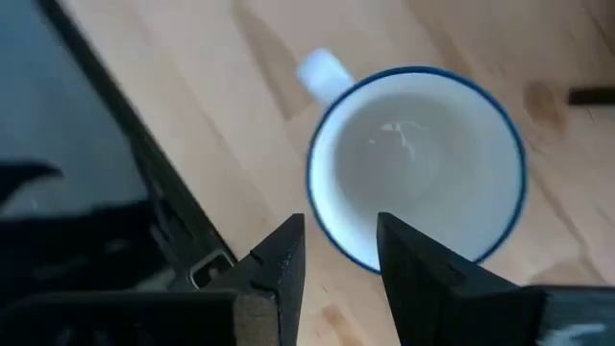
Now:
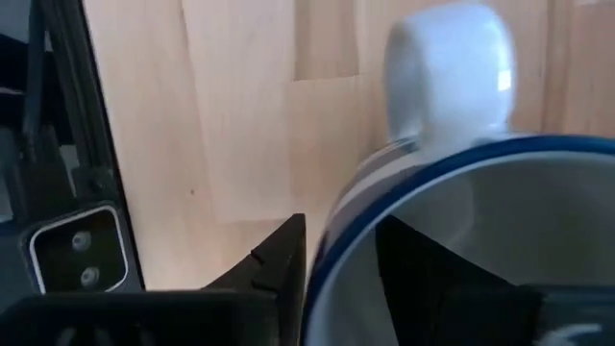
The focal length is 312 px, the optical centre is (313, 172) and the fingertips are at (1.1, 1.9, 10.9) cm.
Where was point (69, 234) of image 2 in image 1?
[206, 270]
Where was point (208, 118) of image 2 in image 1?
[247, 165]
